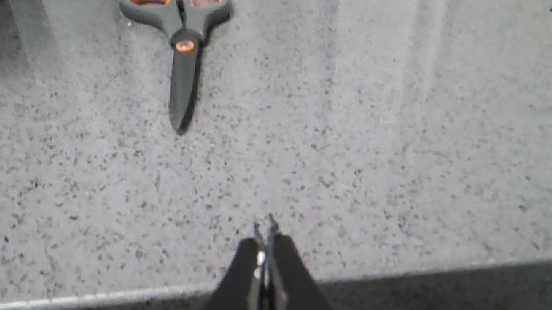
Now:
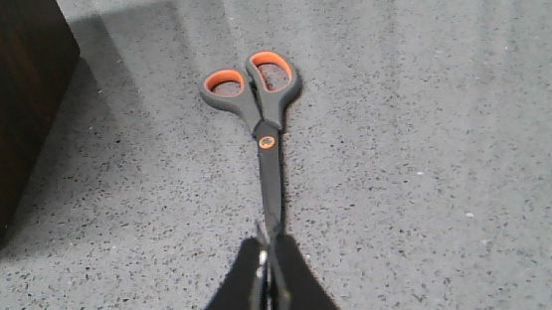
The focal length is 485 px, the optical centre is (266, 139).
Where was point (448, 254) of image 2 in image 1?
[362, 151]
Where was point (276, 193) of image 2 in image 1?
[186, 88]
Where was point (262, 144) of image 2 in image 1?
[179, 47]
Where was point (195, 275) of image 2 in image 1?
[76, 153]
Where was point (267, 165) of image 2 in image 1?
[181, 65]
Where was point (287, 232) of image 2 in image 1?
[193, 123]
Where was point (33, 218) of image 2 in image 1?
out of view
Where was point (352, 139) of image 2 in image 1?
[277, 57]
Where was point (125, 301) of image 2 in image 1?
out of view
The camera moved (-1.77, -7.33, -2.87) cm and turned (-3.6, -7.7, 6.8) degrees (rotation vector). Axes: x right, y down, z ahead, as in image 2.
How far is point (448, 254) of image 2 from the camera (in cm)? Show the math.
Same point in image 1: (362, 151)
Lens distortion: small
Without the rotation = (362, 151) rotated by (3.6, 7.7, -6.8) degrees = (431, 105)
Disparity in y = 105 - 254 = -149 px
Pixels from centre = 105 - 139 = -34 px
Depth = (focal length * move down - pixels from centre * move ahead) / disparity = (485 * (-7.33) - (-34) * (-2.87)) / (-149) = (-3555.05 - 97.58) / (-149) = -3652.63 / (-149) = 24.5 cm
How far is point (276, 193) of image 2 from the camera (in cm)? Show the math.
Same point in image 1: (186, 88)
Lens distortion: small
Without the rotation = (186, 88) rotated by (3.6, 7.7, -6.8) degrees = (244, 64)
Disparity in y = 64 - 193 = -129 px
Pixels from centre = 64 - 139 = -75 px
Depth = (focal length * move down - pixels from centre * move ahead) / disparity = (485 * (-7.33) - (-75) * (-2.87)) / (-129) = (-3555.05 - 215.25) / (-129) = -3770.3 / (-129) = 29.2 cm
